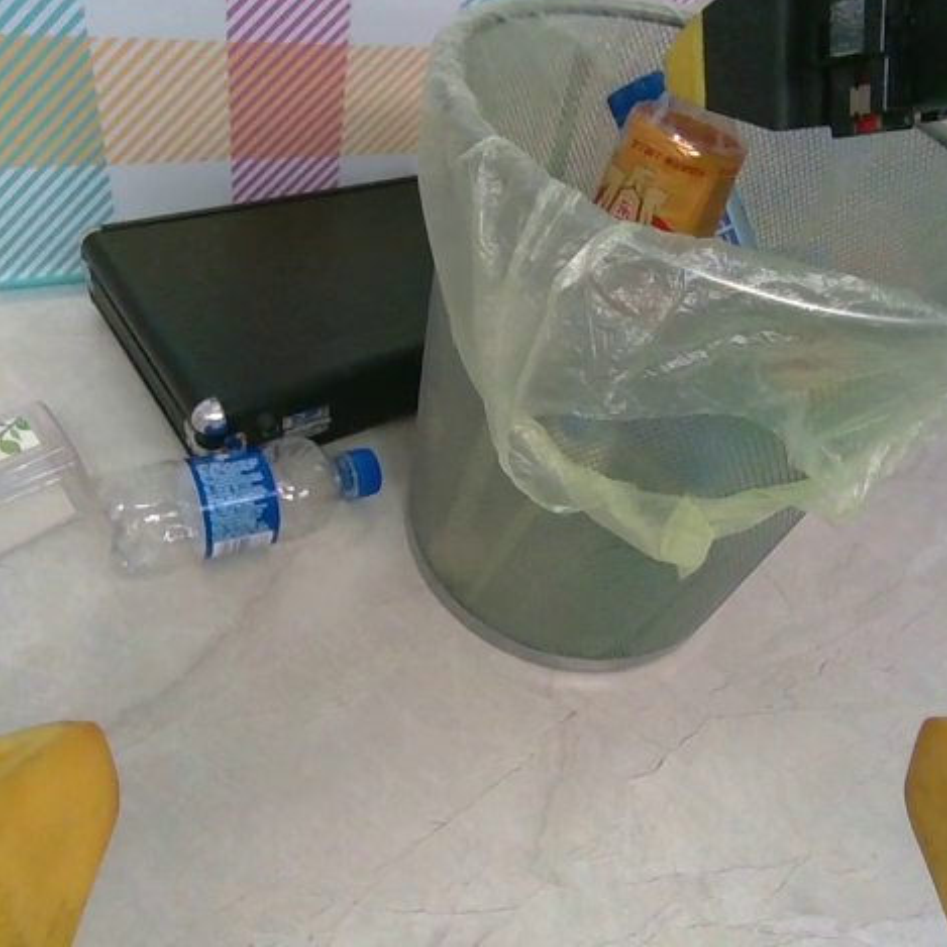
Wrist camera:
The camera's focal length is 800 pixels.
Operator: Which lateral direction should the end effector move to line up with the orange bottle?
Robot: right
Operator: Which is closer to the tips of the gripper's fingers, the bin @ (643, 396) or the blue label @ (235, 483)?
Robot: the bin
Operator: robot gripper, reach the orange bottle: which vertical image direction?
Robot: up
